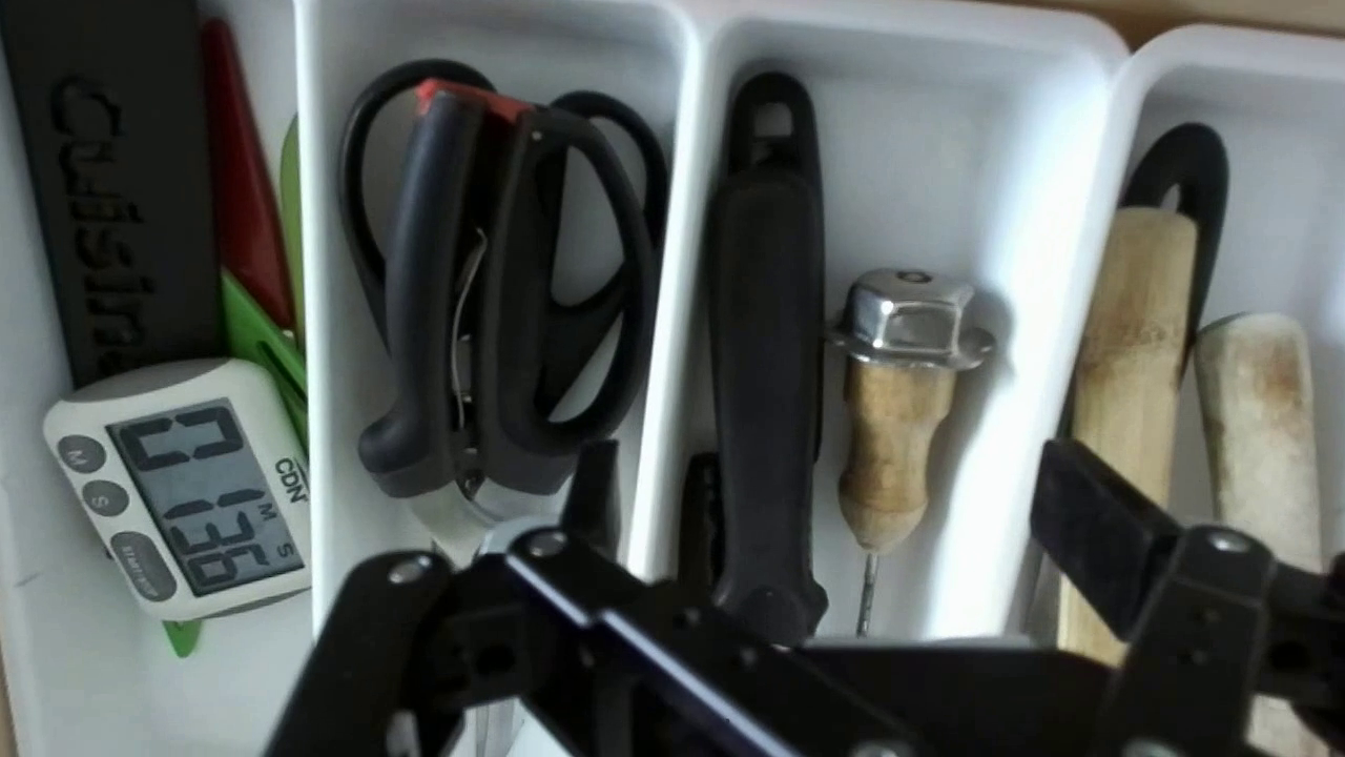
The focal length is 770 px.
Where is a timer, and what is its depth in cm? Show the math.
Pixel: (170, 437)
Edges: (145, 368), (237, 610)
Span in pixels = sqrt((237 - 145)^2 + (610 - 368)^2) = 259 px
Real span ≈ 8.2 cm
Depth = focal length * real span / span in pixels = 770 * 8.2 / 259 = 24.4 cm
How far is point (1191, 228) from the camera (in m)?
0.19
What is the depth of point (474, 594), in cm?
11.1
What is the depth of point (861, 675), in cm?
8.9
